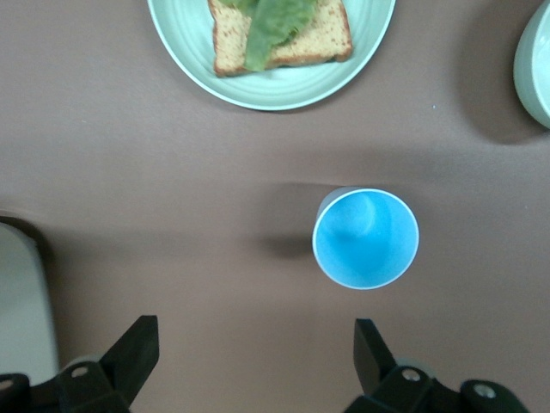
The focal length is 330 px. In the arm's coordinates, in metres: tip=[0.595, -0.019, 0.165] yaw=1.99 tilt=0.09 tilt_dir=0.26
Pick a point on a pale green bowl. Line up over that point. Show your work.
Pale green bowl: pixel (531, 62)
Going straight down, the gripper lands at: (269, 242)
Offset right in the picture ≈ 0.198 m
Offset up in the picture ≈ 0.152 m
Picture right, in the arm's axes = (cos(yaw), sin(yaw)) = (cos(1.99), sin(1.99)) = (-0.407, 0.913)
Picture up, in the arm's axes = (-sin(yaw), cos(yaw)) = (-0.913, -0.407)
Move = offset right * picture right + offset up * picture up = 0.198 * (-0.407, 0.913) + 0.152 * (-0.913, -0.407) = (-0.219, 0.119) m
Target = tip + move = (0.595, -0.019) + (-0.219, 0.119) = (0.376, 0.100) m
Distance to move = sqrt((-0.219)^2 + 0.119^2) = 0.249 m
Lined up already (within 0.02 m)? 0.249 >= 0.02, so no
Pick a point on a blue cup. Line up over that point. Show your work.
Blue cup: pixel (365, 231)
Going straight down, the gripper lands at: (269, 242)
Offset right in the picture ≈ 0.094 m
Offset up in the picture ≈ 0.011 m
Picture right, in the arm's axes = (cos(yaw), sin(yaw)) = (cos(1.99), sin(1.99)) = (-0.407, 0.913)
Picture up, in the arm's axes = (-sin(yaw), cos(yaw)) = (-0.913, -0.407)
Move = offset right * picture right + offset up * picture up = 0.094 * (-0.407, 0.913) + 0.011 * (-0.913, -0.407) = (-0.048, 0.081) m
Target = tip + move = (0.595, -0.019) + (-0.048, 0.081) = (0.547, 0.062) m
Distance to move = sqrt((-0.048)^2 + 0.081^2) = 0.094 m
Lined up already (within 0.02 m)? 0.094 >= 0.02, so no
